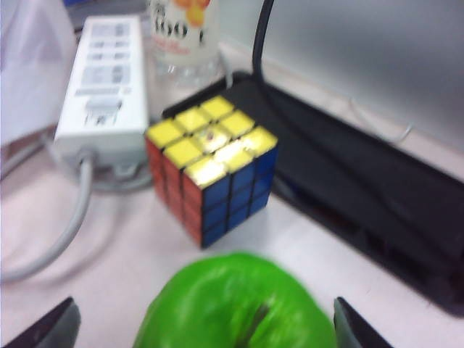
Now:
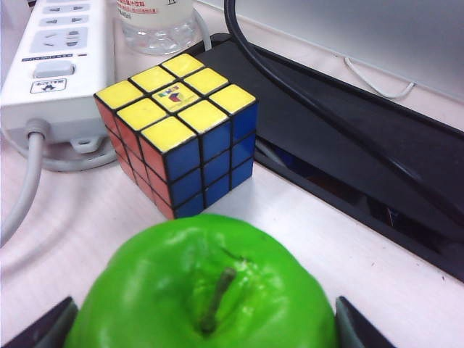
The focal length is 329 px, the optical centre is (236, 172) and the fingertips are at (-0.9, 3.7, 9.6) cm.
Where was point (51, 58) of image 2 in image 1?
[100, 92]
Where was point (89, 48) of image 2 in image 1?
[132, 84]
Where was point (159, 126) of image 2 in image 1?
[198, 165]
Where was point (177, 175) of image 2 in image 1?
[209, 207]
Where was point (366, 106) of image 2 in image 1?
[367, 147]
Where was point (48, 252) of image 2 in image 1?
[91, 266]
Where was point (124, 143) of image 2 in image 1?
[164, 176]
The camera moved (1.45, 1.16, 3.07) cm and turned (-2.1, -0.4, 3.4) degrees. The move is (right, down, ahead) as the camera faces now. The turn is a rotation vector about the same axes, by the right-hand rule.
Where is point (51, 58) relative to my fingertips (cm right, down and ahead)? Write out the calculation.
In image 1: (100, 92)
Lens distortion: small
Corrected for the turn = (100, 92) rotated by (2.1, 0.4, -3.4) degrees = (97, 88)
Shift in x = 97 - 51 = 46 px
Pixels from centre = 97 - 236 = -139 px
Depth = (focal length * move right - pixels from centre * move ahead) / shift = (329 * 1.45 - (-139) * 3.07) / 46 = (477.05 - (-426.73)) / 46 = 903.78 / 46 = 19.6 cm
Right of the camera = (x - centre x) * depth / focal length = (51 - 236) * 19.6 / 329 = -11.0 cm
Down from the camera = (y - centre y) * depth / focal length = (58 - 172) * 19.6 / 329 = -6.8 cm
Offset = (right, down, depth) - fingertips = (-11.0, -6.8, 19.6) - (-0.9, 3.7, 9.6) = (-10.1, -10.5, 10.0) cm
Between the fingers? no
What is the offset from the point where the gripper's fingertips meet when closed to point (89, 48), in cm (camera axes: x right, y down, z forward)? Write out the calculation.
In image 1: (132, 84)
Lens distortion: small
Corrected for the turn = (132, 84) rotated by (2.1, 0.4, -3.4) degrees = (128, 78)
Shift in x = 128 - 89 = 39 px
Pixels from centre = 128 - 236 = -108 px
Depth = (focal length * move right - pixels from centre * move ahead) / shift = (329 * 1.45 - (-108) * 3.07) / 39 = (477.05 - (-331.56)) / 39 = 808.61 / 39 = 20.7 cm
Right of the camera = (x - centre x) * depth / focal length = (89 - 236) * 20.7 / 329 = -9.2 cm
Down from the camera = (y - centre y) * depth / focal length = (48 - 172) * 20.7 / 329 = -7.8 cm
Offset = (right, down, depth) - fingertips = (-9.2, -7.8, 20.7) - (-0.9, 3.7, 9.6) = (-8.3, -11.5, 11.1) cm
Between the fingers? no
